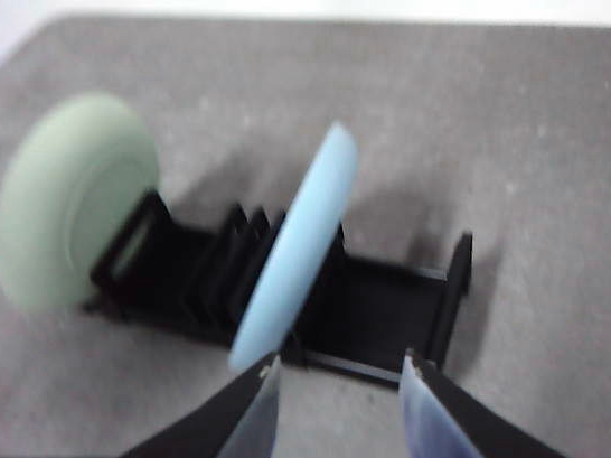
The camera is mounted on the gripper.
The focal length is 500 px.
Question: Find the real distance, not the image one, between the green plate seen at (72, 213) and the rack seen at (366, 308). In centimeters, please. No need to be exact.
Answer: distance from the green plate seen at (72, 213) to the rack seen at (366, 308) is roughly 25cm

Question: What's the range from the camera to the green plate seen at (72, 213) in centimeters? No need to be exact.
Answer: The green plate seen at (72, 213) sits 39cm from the camera.

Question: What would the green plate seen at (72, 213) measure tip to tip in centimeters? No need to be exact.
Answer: Measured along its longest side, the green plate seen at (72, 213) is about 18cm.

